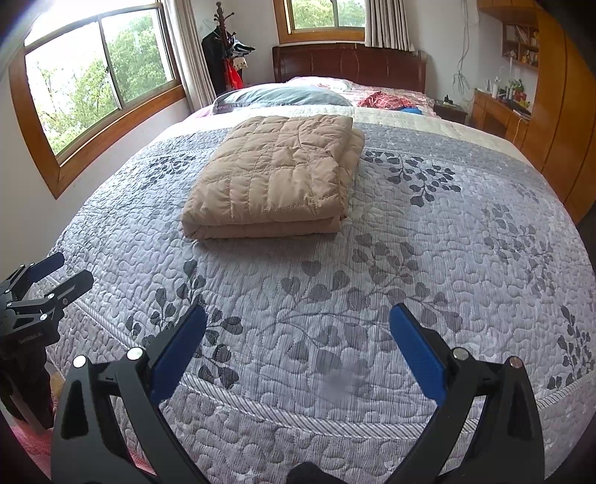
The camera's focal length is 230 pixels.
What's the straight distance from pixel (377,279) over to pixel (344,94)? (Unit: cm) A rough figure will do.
219
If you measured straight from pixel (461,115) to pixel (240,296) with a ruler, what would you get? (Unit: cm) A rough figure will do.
299
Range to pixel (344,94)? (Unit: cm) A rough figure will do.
184
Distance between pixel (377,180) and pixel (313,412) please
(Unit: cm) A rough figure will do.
38
